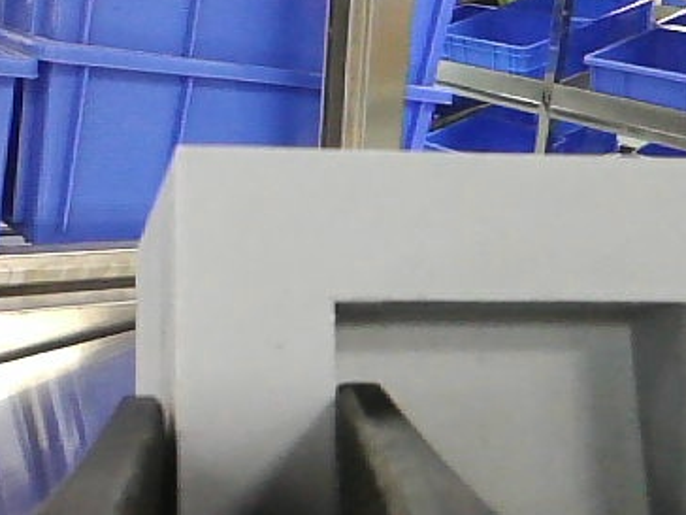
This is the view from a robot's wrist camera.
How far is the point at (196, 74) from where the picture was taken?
About 781 mm.
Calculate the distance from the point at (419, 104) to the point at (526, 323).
About 855 mm.
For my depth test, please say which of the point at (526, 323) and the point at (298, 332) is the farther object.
The point at (526, 323).
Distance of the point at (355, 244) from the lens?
About 126 mm.
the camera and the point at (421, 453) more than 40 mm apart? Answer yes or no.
Yes.
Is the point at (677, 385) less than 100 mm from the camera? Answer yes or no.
No.
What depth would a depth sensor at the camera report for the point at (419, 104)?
About 979 mm.
